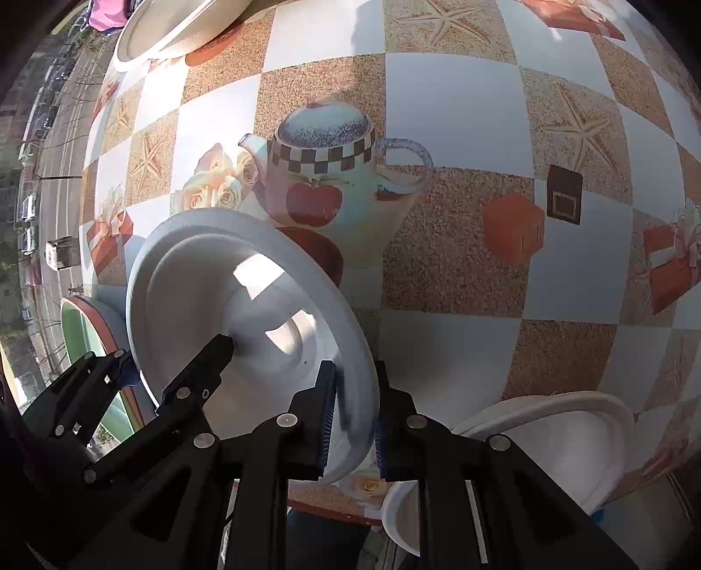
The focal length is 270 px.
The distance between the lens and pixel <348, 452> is 10.1 cm.
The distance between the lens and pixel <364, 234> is 11.2 cm.
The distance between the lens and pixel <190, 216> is 9.2 cm.
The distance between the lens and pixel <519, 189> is 9.1 cm.
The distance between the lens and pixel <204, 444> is 6.2 cm.
